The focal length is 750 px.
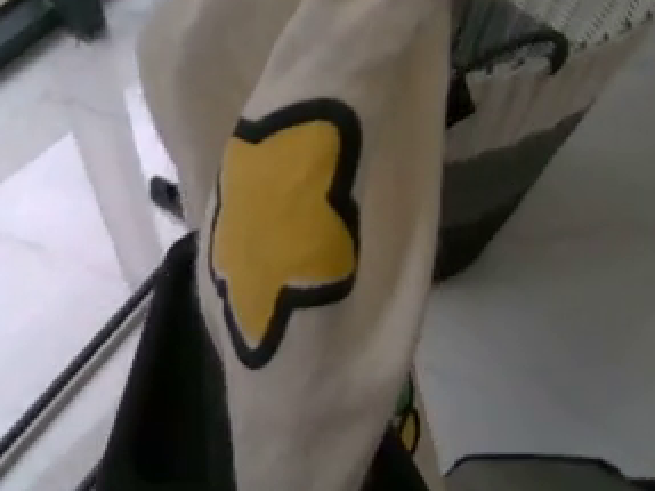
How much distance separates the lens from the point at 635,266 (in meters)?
1.355

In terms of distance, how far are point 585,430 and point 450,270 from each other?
30.6 cm

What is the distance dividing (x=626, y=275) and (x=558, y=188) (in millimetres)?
188

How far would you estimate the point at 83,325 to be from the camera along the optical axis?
46.13 inches

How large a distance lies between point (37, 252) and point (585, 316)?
91.0cm

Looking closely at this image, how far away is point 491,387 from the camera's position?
1.213 meters

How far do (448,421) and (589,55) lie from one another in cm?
54.3

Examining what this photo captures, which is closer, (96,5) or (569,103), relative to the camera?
(569,103)

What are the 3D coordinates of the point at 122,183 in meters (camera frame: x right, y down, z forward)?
(-0.375, -0.113, 1.319)

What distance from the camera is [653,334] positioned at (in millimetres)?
1293

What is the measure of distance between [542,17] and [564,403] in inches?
22.42

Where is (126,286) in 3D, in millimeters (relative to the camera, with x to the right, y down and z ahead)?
(-339, 70, 1216)

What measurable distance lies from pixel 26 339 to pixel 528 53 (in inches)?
32.86

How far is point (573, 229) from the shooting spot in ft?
4.529

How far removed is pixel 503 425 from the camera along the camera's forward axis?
1.183 m

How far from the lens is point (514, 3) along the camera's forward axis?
1170mm

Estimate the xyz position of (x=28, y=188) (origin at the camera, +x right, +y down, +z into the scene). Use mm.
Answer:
(-547, -106, 1291)

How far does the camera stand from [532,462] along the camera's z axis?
908 millimetres

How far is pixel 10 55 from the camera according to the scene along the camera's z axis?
1.423 meters
